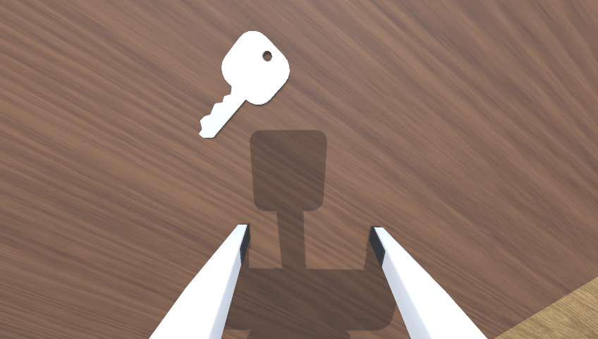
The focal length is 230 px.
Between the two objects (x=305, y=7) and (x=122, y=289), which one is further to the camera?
(x=122, y=289)

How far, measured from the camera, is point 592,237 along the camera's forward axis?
5.61 inches

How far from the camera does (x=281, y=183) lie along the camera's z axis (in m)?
0.124

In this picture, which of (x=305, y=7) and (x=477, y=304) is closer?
(x=305, y=7)

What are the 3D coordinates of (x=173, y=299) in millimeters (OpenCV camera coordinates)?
(-86, 89, 160)

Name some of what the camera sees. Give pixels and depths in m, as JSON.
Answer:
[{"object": "key", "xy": [247, 78], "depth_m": 0.099}]

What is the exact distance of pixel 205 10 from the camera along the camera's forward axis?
0.299 ft

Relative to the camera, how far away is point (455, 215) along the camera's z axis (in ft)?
0.439

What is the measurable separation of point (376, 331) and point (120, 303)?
0.186 meters

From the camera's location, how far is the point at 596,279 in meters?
1.304

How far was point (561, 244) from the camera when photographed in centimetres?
14.5

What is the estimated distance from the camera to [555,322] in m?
1.463

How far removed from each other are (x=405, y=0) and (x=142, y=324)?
25.0 cm

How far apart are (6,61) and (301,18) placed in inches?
4.87

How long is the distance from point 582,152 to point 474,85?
72mm

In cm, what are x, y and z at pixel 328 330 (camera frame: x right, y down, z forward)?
(2.2, 12.2, 17.7)

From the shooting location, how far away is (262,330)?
0.176 metres
